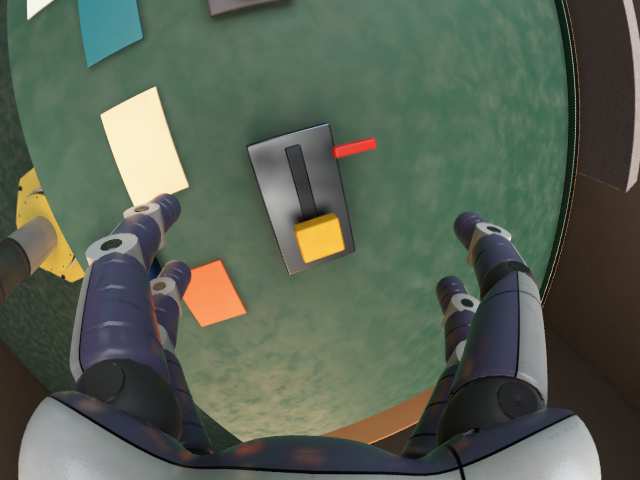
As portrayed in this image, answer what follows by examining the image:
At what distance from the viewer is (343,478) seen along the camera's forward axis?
0.03m

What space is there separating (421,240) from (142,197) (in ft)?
1.38

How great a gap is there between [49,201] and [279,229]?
13.31 inches

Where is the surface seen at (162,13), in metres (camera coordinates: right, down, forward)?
(-0.180, -0.259, 0.195)

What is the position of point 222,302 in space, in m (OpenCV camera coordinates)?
(-0.143, 0.091, 0.372)

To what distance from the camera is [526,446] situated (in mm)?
28

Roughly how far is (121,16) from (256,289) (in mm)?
415

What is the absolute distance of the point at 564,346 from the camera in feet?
7.01

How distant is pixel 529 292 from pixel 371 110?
11.84 inches

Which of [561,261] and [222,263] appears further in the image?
[561,261]

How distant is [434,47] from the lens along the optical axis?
11.60 inches

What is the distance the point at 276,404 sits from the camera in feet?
1.74

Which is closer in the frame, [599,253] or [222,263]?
[222,263]

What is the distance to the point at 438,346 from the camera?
60.3cm

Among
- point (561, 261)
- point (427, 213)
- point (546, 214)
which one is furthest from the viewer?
point (561, 261)

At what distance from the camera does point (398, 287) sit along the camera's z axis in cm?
46.3

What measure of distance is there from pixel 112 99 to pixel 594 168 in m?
1.09

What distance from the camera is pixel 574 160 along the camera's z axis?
452mm

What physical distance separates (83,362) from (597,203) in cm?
301.7

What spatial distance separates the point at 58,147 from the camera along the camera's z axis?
0.22 meters

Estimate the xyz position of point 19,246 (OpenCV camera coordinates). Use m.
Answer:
(-0.997, 0.022, 0.497)

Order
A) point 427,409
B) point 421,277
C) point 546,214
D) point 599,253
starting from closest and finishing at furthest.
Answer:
point 427,409, point 421,277, point 546,214, point 599,253

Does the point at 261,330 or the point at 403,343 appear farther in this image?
the point at 403,343
